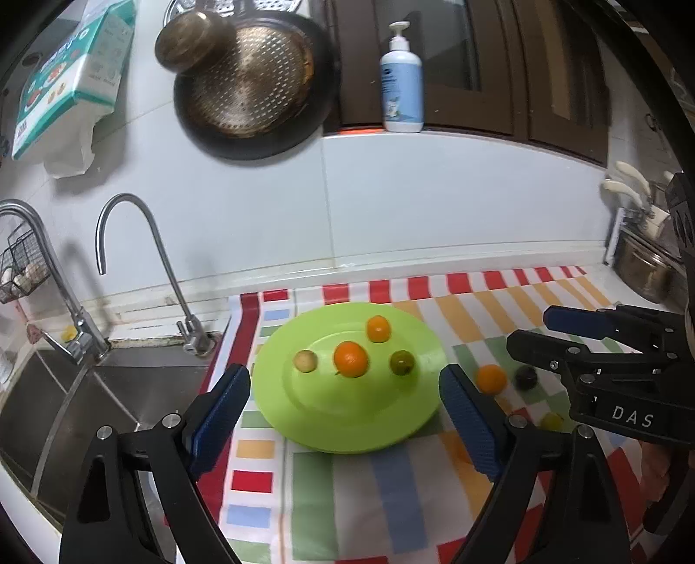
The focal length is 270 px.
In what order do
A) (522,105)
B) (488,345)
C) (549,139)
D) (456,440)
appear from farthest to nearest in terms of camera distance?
(549,139) > (522,105) > (488,345) > (456,440)

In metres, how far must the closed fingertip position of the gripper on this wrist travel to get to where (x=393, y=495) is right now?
0.146

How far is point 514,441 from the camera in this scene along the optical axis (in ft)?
0.192

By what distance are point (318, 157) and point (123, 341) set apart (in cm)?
48.1

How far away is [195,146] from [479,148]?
0.419 metres

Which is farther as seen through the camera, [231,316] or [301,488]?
[231,316]

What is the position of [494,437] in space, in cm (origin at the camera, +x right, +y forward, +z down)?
(4.4, 6.2, 4.2)

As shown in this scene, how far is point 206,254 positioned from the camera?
1.262ft

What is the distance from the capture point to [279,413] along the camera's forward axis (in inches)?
9.37

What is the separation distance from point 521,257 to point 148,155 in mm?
661

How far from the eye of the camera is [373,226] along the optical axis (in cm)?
39.1

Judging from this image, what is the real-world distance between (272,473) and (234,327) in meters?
0.242

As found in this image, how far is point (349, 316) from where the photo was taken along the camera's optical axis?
36.0 centimetres

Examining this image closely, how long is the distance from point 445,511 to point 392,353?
19.2cm

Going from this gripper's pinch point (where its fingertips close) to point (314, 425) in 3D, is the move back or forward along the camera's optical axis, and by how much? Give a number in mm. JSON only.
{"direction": "forward", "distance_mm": 99}

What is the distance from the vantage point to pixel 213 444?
7.1 cm

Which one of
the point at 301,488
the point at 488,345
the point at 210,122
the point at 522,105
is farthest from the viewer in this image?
the point at 522,105

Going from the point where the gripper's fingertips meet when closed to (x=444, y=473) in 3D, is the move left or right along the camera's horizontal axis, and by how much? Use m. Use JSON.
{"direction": "right", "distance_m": 0.088}

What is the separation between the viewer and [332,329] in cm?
35.0

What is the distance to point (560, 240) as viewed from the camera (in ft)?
1.412

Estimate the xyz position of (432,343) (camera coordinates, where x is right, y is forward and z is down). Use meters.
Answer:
(0.104, 0.299, 0.057)

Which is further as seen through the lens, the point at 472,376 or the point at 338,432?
the point at 472,376

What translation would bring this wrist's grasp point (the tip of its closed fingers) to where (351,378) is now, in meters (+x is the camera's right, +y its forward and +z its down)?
(0.008, 0.149, 0.055)

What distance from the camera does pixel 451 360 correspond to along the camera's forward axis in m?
0.295

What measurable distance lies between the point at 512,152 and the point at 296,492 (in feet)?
1.764

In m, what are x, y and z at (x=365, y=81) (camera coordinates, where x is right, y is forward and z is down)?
(0.033, 0.318, -0.333)
